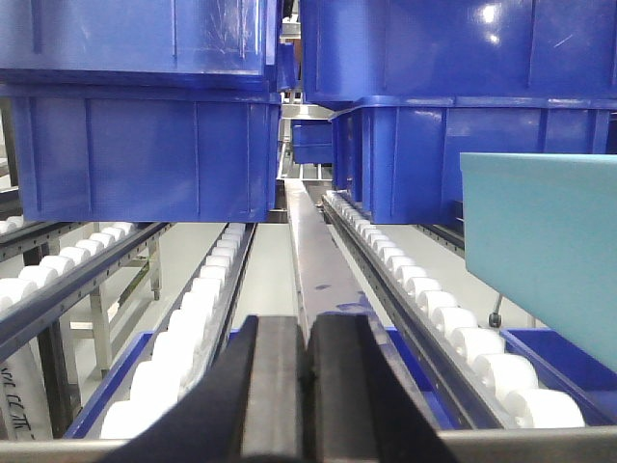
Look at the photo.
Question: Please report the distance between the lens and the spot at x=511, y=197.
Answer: 34.3cm, roughly.

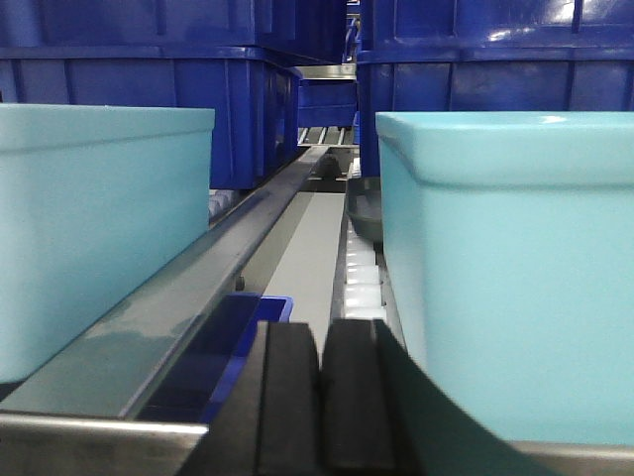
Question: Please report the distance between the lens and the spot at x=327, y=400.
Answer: 8.5cm, roughly.

